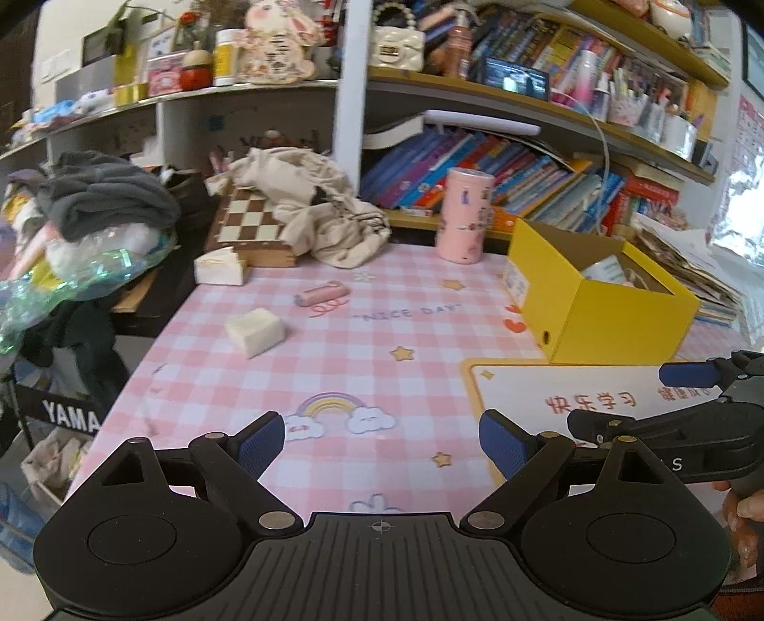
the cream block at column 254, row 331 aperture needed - 0.058 meters
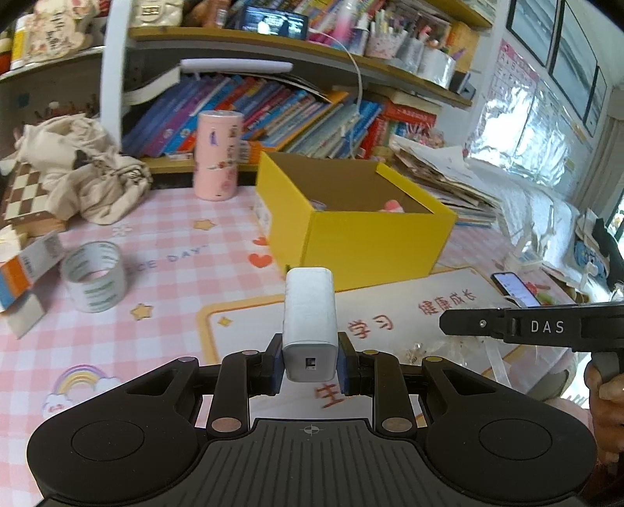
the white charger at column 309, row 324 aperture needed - 0.024 meters
